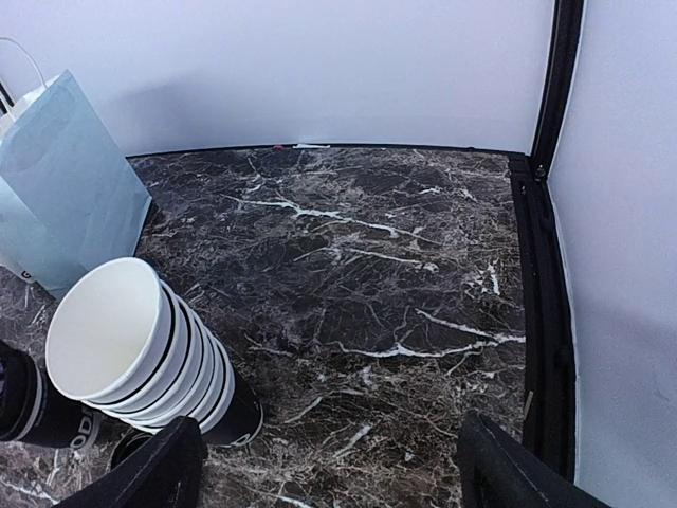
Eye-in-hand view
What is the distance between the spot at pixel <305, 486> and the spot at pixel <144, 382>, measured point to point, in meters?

0.193 m.

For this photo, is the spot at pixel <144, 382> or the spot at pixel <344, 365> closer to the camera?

The spot at pixel <144, 382>.

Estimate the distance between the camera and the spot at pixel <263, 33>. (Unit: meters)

0.459 m.

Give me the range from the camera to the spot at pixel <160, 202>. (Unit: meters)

0.558 m.

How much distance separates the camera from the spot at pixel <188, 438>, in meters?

0.086 m.

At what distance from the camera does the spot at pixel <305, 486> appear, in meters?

0.270 m.

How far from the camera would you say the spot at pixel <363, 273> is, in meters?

0.400 m.

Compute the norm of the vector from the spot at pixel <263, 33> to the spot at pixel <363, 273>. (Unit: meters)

0.375 m.

